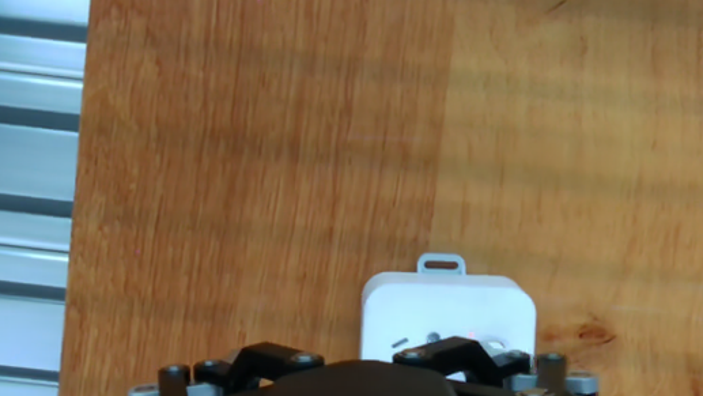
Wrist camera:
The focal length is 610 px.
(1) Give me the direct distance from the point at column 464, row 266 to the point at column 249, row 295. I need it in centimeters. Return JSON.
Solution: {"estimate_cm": 10.1}
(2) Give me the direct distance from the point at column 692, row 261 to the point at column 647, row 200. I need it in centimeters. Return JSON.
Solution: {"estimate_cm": 3.6}
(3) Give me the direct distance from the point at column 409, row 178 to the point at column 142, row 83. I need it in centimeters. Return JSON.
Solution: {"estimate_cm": 12.9}
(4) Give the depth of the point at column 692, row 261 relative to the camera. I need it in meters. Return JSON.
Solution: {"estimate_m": 0.287}
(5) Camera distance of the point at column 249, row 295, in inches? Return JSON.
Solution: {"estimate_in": 11.3}
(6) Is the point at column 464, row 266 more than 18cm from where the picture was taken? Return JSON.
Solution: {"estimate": true}
